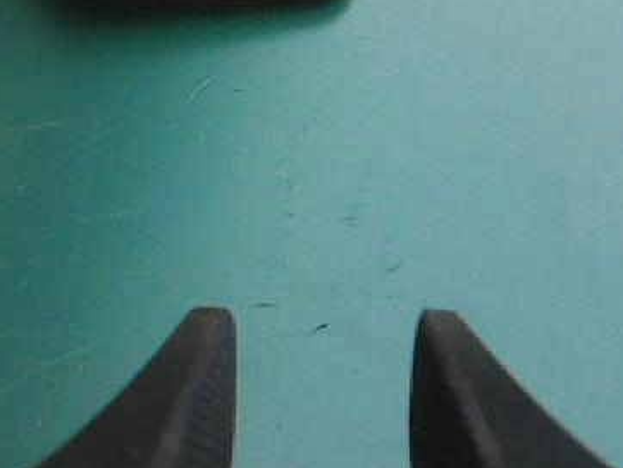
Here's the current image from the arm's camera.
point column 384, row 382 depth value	263 mm
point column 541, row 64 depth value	336 mm
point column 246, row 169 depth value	300 mm
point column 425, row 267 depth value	285 mm
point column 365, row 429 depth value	256 mm
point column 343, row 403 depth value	259 mm
